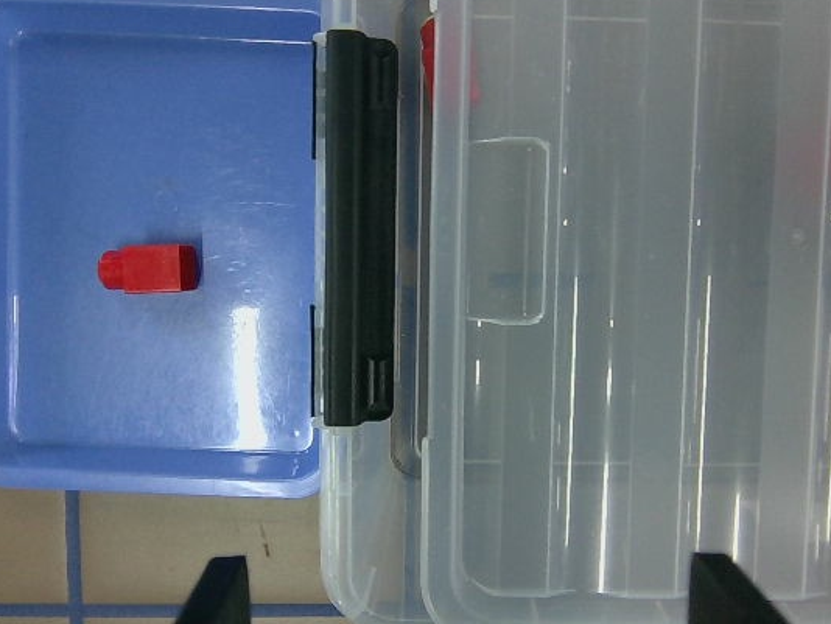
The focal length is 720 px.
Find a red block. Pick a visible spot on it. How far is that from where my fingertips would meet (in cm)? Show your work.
Where the fingertips would meet: at (473, 561), depth ~ 16.0 cm
Red block: at (167, 268), depth ~ 46.6 cm
Forward = object depth - fingertip depth = 46.6 - 16.0 = 30.6 cm
Right of the fingertips ~ -17.6 cm
Down from the fingertips ~ -7.9 cm
Straight-line distance = sqrt(forward**2 + right**2 + down**2) = sqrt(30.6**2 + (-17.6)**2 + (-7.9)**2) = 36.2 cm
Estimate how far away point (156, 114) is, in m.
0.49
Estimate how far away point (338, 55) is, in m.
0.32
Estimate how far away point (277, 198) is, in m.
0.50
